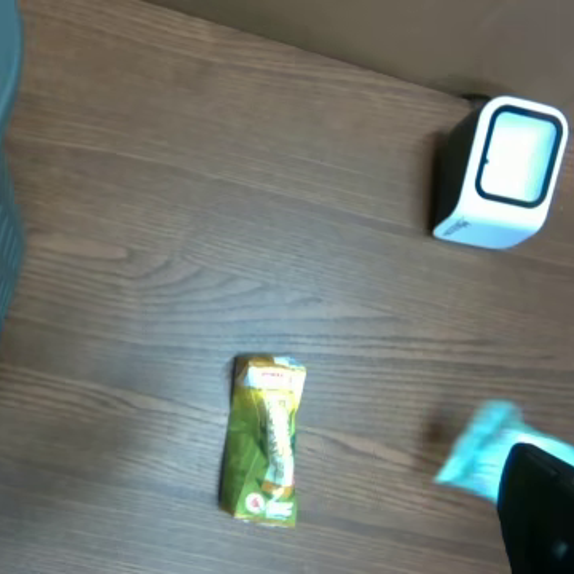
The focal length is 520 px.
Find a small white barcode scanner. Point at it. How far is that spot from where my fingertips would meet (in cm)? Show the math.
Where the fingertips would meet: at (214, 471), depth ≈ 9.5 cm
Small white barcode scanner: at (499, 153), depth ≈ 46.5 cm
Forward = object depth − fingertip depth = 46.5 − 9.5 = 37.0 cm
Right of the fingertips ≈ 25.4 cm
Down from the fingertips ≈ -15.5 cm
Straight-line distance = √(forward² + right² + down²) = √(37.0² + 25.4² + (-15.5)²) = 47.5 cm
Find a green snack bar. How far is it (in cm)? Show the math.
Pixel: (259, 464)
Opposite edges: (257, 521), (268, 356)
Apparent size = √((268 − 257)² + (521 − 356)²) = 165 px
True size ≈ 13.1 cm
Depth = focal length × true size / apparent size = 520 × 13.1 / 165 = 41.3 cm
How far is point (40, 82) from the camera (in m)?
0.487
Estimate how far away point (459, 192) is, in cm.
47.2
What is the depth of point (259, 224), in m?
0.497
